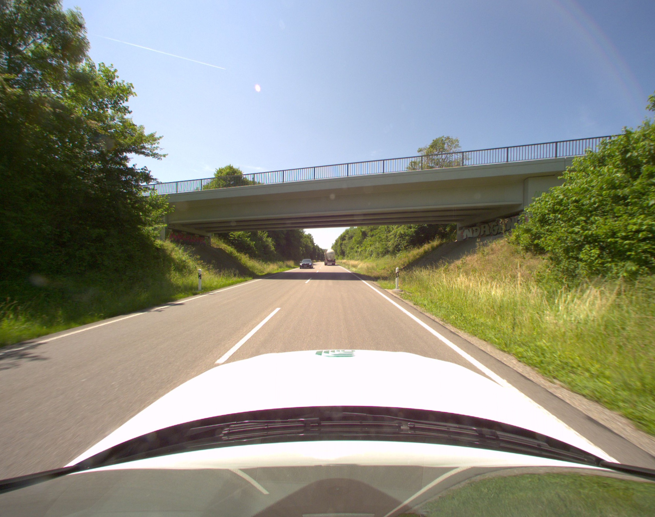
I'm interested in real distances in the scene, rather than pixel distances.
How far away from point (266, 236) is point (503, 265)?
43339 millimetres

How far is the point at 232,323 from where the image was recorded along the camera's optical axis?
590cm

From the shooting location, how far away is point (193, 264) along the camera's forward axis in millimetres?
18663

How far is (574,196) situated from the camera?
27.4ft

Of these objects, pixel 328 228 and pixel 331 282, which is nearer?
pixel 331 282

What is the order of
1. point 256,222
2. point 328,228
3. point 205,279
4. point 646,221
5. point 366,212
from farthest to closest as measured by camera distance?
point 328,228 > point 256,222 > point 366,212 > point 205,279 > point 646,221

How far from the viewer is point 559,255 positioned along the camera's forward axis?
8598 millimetres

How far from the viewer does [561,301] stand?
262 inches

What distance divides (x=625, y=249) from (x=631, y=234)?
0.46 meters

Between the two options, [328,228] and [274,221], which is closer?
[274,221]

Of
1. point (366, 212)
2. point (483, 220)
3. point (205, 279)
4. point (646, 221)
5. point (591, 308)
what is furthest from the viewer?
point (483, 220)

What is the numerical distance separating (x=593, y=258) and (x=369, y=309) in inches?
280

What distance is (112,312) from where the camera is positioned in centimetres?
689

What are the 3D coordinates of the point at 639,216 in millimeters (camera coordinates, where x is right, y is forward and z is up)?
(8047, 6420, 1047)

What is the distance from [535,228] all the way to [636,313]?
6.46 m

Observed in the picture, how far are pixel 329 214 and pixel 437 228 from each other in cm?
1430

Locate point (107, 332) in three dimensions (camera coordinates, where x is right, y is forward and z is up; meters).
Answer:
(-4.76, 5.20, -1.57)

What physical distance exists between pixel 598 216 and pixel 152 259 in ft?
72.6

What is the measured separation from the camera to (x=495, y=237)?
16.5m

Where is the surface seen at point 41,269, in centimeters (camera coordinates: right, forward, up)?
(-1087, 916, -45)

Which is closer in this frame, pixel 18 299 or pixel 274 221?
pixel 18 299

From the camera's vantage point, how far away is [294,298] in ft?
30.9

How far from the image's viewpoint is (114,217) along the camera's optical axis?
1284cm
